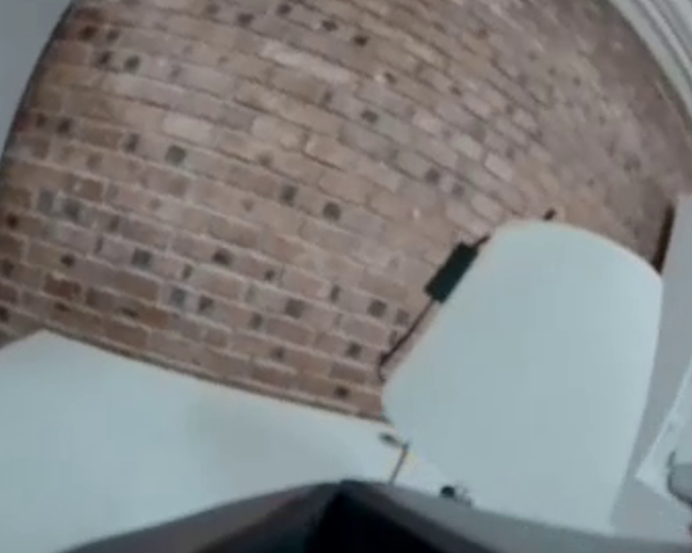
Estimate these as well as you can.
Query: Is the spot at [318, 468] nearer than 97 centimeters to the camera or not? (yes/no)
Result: yes
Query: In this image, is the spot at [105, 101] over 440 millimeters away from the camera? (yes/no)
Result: yes
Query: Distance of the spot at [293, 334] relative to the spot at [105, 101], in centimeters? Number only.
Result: 69.4
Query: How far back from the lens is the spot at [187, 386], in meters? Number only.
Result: 0.495
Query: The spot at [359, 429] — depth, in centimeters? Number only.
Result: 56.9
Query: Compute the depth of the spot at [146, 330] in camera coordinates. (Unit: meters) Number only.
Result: 0.619
